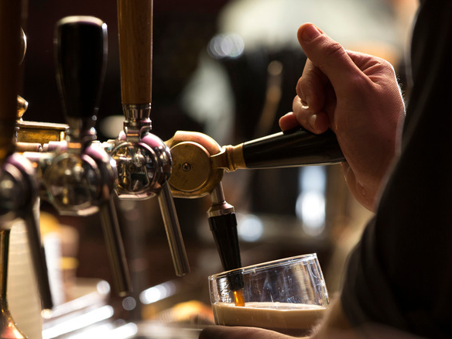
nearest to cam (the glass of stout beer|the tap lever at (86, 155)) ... The tap lever
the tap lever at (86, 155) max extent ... 7.3 inches
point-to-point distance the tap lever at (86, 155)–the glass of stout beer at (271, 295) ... 10.6 inches
